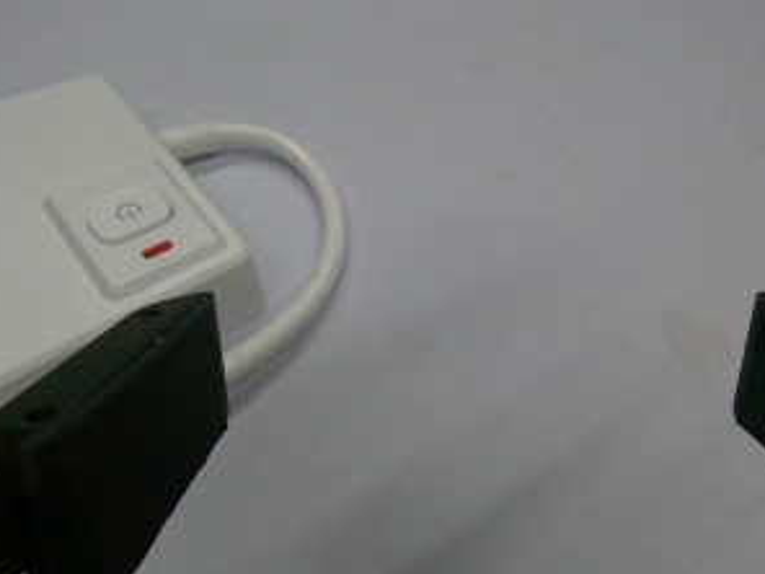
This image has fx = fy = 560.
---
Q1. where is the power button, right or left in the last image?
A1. left

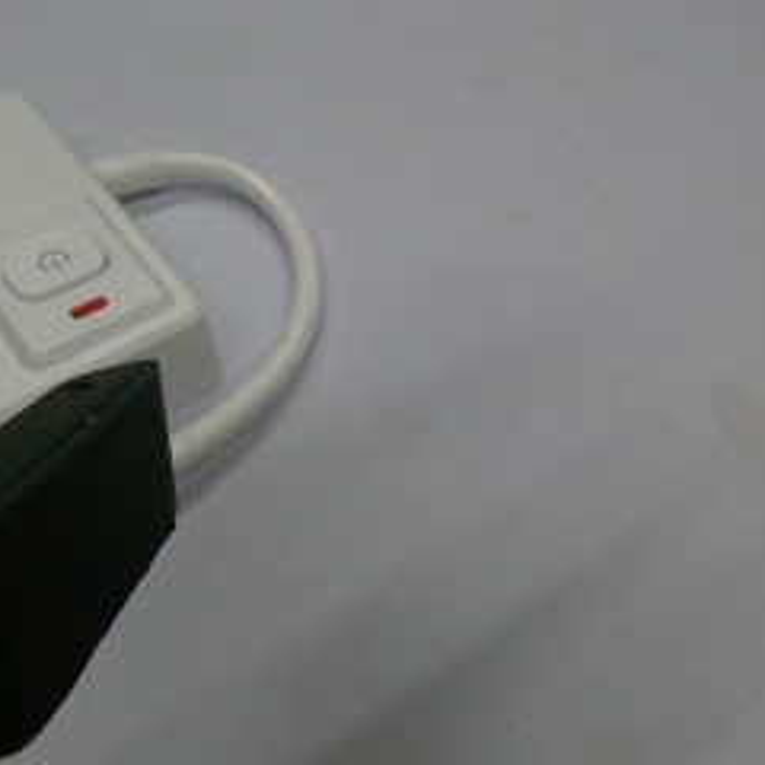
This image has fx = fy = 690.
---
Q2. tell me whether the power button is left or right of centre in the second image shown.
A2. left

